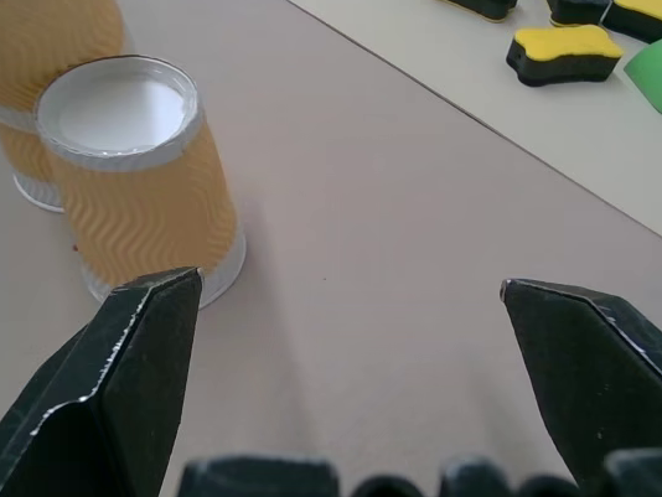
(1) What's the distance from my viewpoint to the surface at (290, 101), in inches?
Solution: ~12.0 inches
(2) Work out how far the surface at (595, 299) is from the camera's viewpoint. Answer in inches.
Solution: ~3.1 inches
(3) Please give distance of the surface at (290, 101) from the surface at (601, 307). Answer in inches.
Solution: ~10.2 inches
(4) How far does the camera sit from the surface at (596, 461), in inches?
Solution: ~2.9 inches
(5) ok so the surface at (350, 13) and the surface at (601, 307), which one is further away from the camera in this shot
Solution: the surface at (350, 13)
